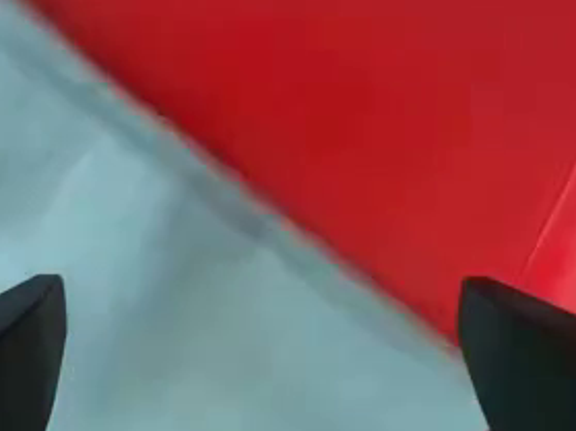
Can you tell how far point (106, 97) is from the camera?
Answer: about 13.0 cm
Does point (83, 333) appear closer to the camera than point (496, 209) in this picture?
Answer: yes
Tell me the distance between the camera and point (385, 269).
Answer: about 15.8 cm
How far apart are point (106, 97) and point (496, 209) in real space, point to point?
Answer: about 9.1 cm
Can you estimate how far point (345, 273) is from point (385, 269)?
Answer: about 1.1 cm
